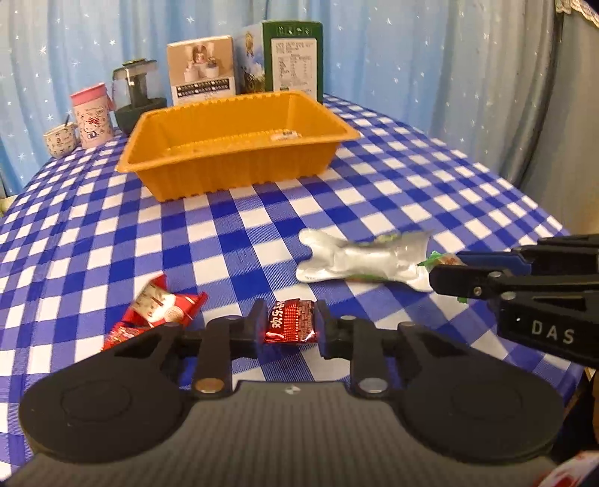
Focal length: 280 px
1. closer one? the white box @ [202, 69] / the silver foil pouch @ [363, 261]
the silver foil pouch
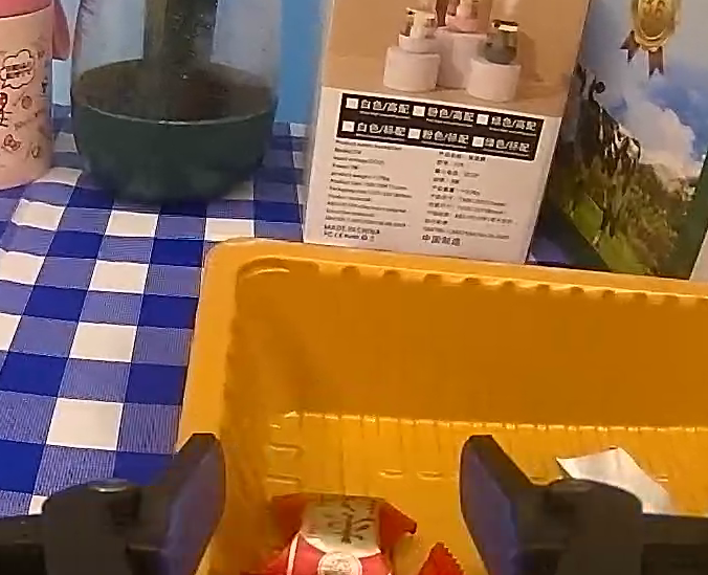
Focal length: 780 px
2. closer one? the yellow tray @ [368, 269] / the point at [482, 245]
the yellow tray @ [368, 269]
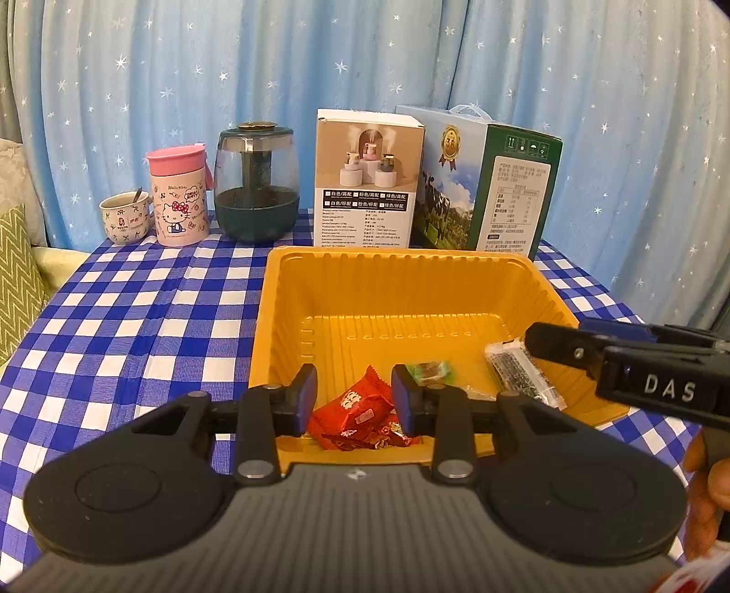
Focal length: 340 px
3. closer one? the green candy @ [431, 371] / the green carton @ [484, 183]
the green candy
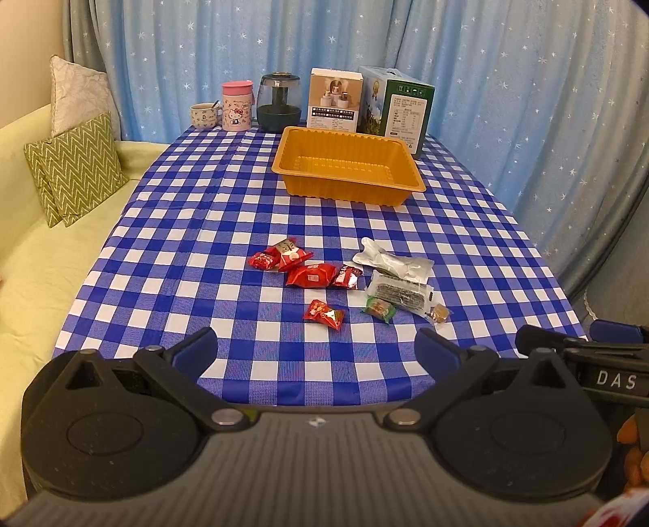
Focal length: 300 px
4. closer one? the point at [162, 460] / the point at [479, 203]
the point at [162, 460]
